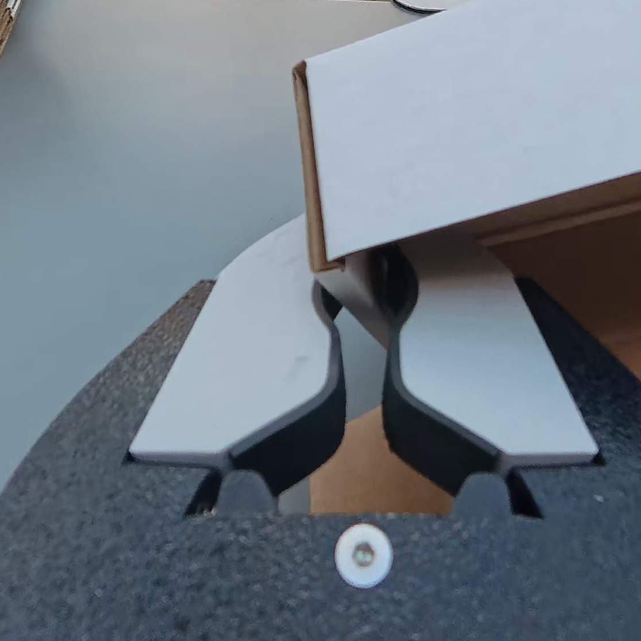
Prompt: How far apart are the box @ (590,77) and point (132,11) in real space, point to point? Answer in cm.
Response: about 38.3 cm

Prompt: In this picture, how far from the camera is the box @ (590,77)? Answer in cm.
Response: about 7.0 cm

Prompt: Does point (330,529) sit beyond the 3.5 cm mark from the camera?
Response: yes

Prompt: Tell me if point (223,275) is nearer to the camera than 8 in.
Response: yes

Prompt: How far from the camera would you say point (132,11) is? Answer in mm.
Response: about 335 mm

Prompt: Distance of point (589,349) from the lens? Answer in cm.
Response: about 7.6 cm

